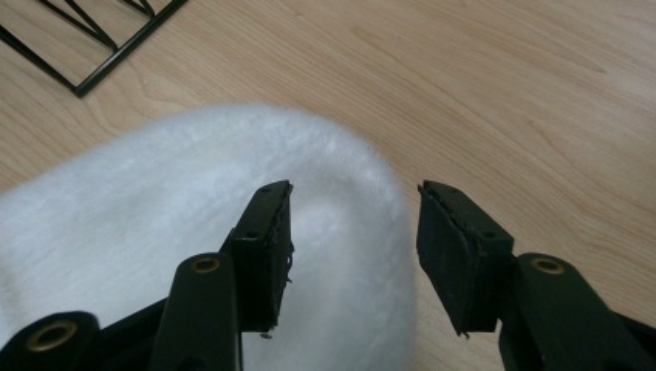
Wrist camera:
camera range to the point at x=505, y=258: 6.8 centimeters.
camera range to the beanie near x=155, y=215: 14.7 centimeters.
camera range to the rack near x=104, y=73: 19.3 centimeters.
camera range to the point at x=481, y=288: 7.0 centimeters.
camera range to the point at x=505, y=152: 18.1 centimeters.
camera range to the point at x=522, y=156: 18.1 centimeters.
